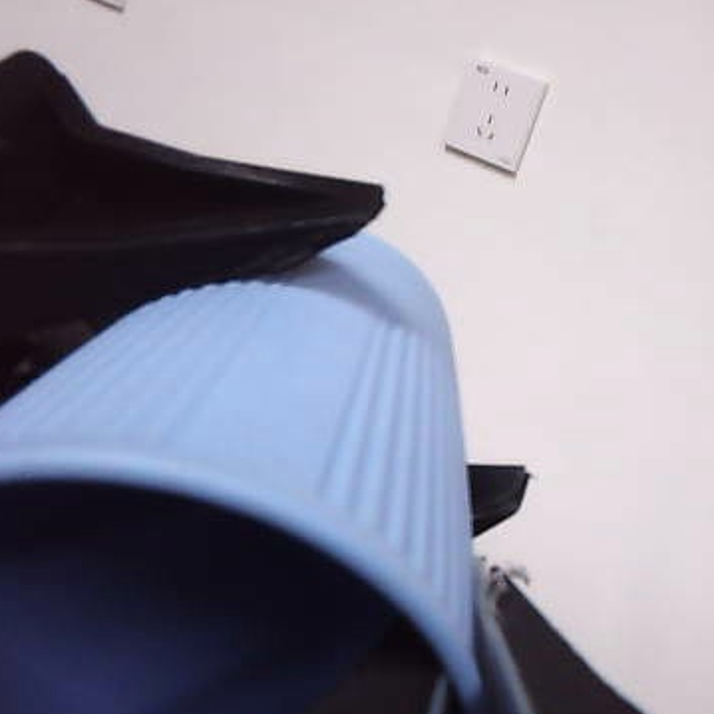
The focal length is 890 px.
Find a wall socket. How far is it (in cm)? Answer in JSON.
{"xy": [500, 98], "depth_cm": 79.7}
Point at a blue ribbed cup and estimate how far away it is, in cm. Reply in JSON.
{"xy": [148, 559], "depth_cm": 16.7}
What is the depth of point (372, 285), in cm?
16.8
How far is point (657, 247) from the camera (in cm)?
76.2
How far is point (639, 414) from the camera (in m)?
0.79
